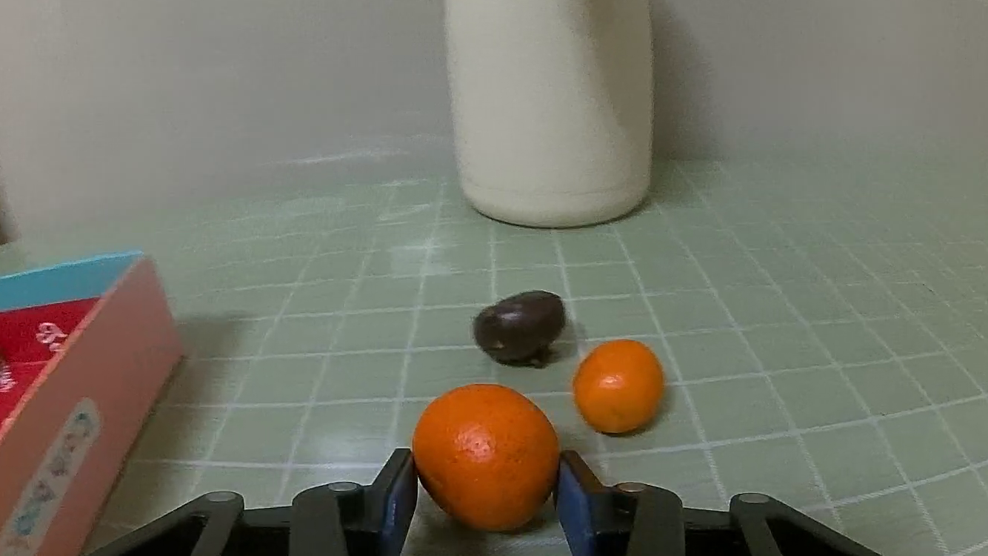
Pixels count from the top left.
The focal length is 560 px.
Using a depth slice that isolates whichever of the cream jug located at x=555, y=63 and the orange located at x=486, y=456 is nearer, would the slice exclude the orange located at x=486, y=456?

no

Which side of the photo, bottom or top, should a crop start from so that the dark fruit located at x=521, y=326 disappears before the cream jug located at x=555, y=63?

bottom

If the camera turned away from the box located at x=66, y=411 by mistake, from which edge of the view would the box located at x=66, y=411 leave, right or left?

left

